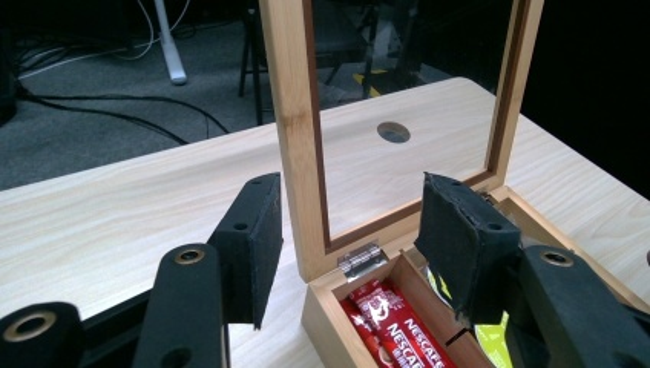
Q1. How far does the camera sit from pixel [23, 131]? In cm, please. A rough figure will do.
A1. It's roughly 125 cm from the lens.

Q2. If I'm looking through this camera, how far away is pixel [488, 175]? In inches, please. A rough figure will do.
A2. The depth is 13 in.

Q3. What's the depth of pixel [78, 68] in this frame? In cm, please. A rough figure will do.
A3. 157 cm, roughly.

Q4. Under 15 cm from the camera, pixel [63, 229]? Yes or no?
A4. no

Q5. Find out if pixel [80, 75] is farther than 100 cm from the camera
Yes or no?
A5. yes

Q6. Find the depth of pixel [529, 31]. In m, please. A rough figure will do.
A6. It's 0.25 m away.

